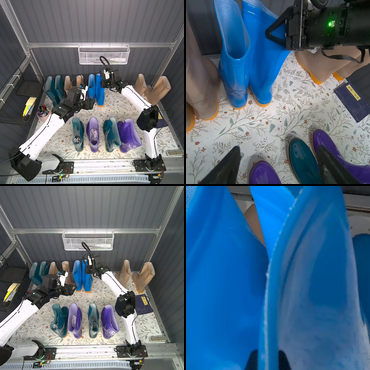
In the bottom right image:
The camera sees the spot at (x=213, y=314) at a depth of 5.6in.
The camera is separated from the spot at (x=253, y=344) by 7.2in.
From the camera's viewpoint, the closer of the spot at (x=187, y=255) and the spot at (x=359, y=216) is the spot at (x=187, y=255).
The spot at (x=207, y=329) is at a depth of 5.7in.
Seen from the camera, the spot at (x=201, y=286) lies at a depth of 5.0in.
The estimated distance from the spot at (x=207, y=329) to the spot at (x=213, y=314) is 0.3in.
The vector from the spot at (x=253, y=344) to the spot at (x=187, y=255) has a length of 3.7in.
